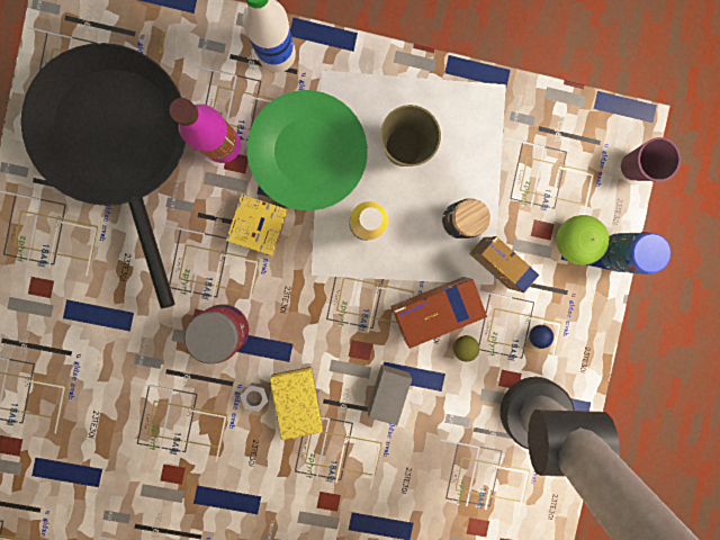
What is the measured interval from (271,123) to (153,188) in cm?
20.5

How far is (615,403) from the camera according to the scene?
5.619 feet

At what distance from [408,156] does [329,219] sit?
164 millimetres

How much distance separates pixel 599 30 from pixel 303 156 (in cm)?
117.9

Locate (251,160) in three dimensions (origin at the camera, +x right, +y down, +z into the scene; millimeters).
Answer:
(-169, -171, 928)

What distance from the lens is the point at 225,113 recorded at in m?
0.944

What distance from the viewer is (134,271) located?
0.949 m

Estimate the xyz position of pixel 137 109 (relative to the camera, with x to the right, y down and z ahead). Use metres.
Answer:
(-0.345, -0.250, 0.936)

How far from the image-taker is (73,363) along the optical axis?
95.2cm

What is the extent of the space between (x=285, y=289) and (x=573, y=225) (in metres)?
0.467

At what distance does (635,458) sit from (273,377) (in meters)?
1.297

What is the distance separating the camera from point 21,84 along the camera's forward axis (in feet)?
3.062

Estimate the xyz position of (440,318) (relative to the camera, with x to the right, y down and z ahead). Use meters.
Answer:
(0.123, 0.074, 0.891)

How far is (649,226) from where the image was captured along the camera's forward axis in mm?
1695

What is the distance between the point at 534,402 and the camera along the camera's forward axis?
3.017 feet

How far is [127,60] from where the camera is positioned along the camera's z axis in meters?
0.912

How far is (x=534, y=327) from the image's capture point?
947 millimetres

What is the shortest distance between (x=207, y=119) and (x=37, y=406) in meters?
0.545
